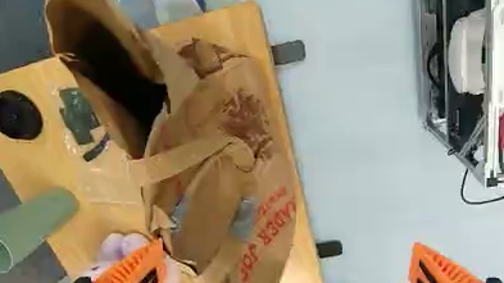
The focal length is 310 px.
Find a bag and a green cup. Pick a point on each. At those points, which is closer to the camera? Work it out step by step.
Bag: at (212, 167), depth ≈ 35.6 cm
Green cup: at (9, 236), depth ≈ 49.0 cm
Depths: 35.6 < 49.0
Closer: bag
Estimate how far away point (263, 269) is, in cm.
43.1
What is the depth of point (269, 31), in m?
1.107
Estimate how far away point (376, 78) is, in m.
1.128
